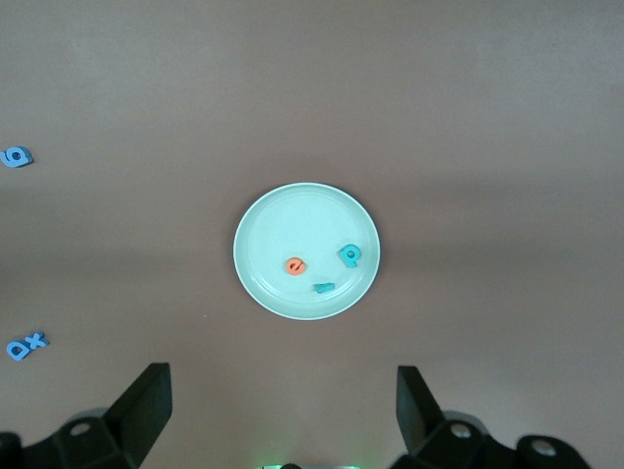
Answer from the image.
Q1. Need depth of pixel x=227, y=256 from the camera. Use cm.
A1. 54.8

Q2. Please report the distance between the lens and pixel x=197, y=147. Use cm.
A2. 50.1

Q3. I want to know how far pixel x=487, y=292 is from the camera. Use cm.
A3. 56.5

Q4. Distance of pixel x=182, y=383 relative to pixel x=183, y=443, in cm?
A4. 12.6

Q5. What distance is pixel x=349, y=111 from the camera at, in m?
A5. 0.488

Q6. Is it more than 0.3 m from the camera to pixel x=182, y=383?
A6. Yes

